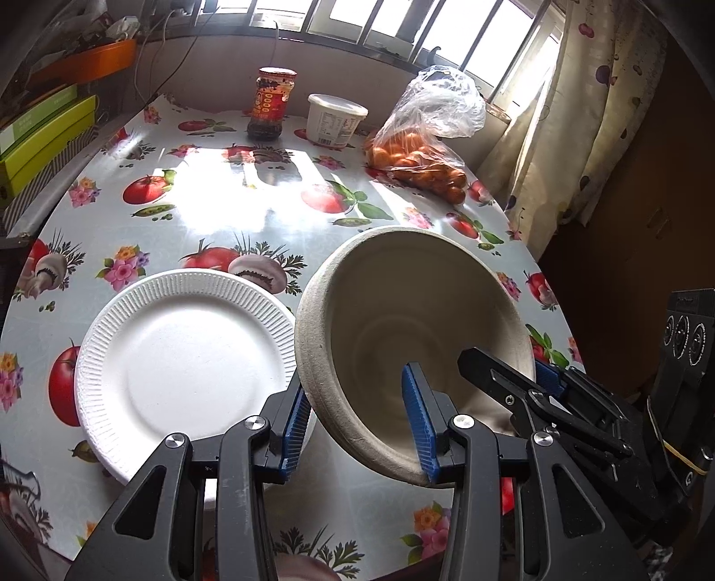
1. The point at (x=537, y=382) — depth?
0.138 m
2. The point at (x=230, y=166) — depth?
0.333 m
3. The point at (x=208, y=140) — depth?
0.368 m
